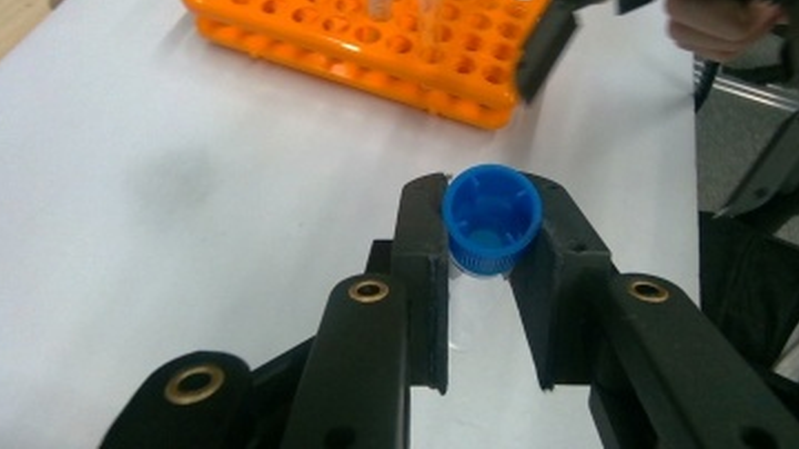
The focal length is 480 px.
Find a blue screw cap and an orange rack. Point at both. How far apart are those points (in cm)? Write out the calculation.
Blue screw cap: pixel (491, 214), depth: about 9.6 cm
Orange rack: pixel (298, 14), depth: about 32.8 cm
Gap in the image plane: about 16.0 cm
Depth gap = 32.8 - 9.6 = 23.2 cm
Total distance = sqrt(gap in the image plane^2 + depth gap^2) = sqrt(16.0^2 + 23.2^2) = 28.2 cm
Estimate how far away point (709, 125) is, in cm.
124.5
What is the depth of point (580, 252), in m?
0.076
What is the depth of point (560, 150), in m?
0.353
